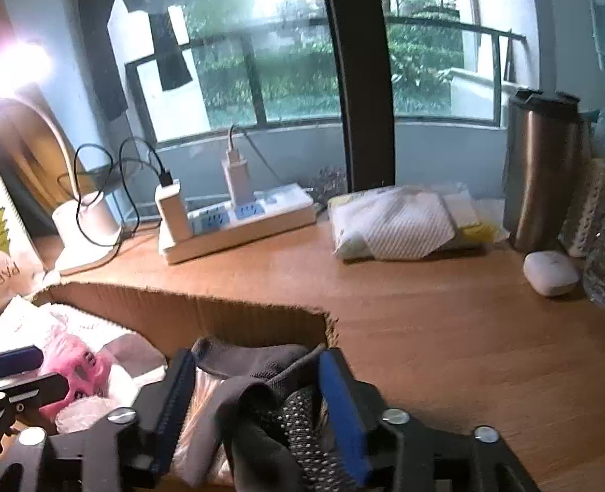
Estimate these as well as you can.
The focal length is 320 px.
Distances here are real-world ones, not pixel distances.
what is distance between the spot at pixel (306, 377) and the spot at pixel (479, 379)

14.0 cm.

Does the spot at pixel (479, 379) lie farther from the camera than the spot at pixel (306, 377)? Return a boolean.

True

How far from the camera would you say the spot at pixel (105, 202) is?

38.9 cm.

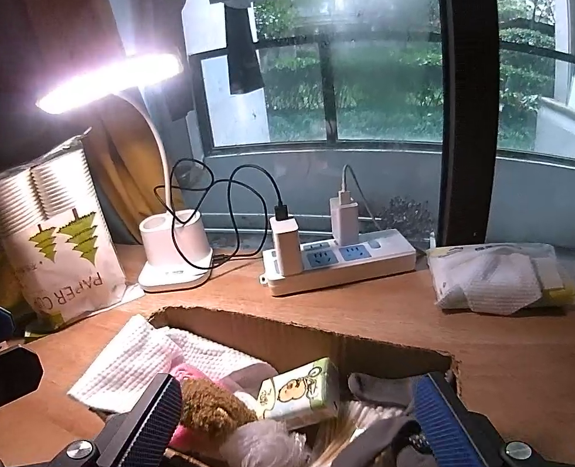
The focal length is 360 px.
what is distance between the spot at pixel (415, 363) and the spot at pixel (221, 443)

14.6 cm.

Does the spot at pixel (415, 363) lie farther from the camera than the spot at pixel (221, 443)? Return a boolean.

True

How far from the camera would you say the spot at pixel (65, 310) is?

39.4 cm.

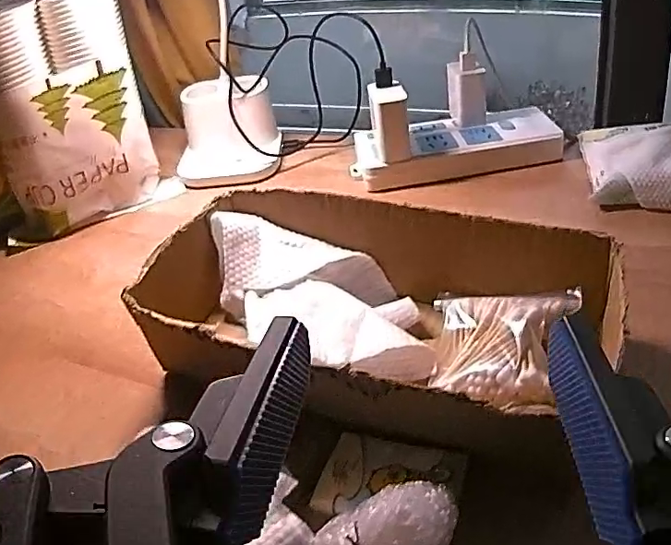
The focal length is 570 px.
what is distance between the spot at pixel (238, 137) and the spot at pixel (659, 22)

44.8 cm.

Does the spot at pixel (3, 88) lie farther from the camera than the spot at pixel (238, 137)? Return a boolean.

False

How far from the camera would you say the spot at pixel (548, 440) is?

22.5 cm.

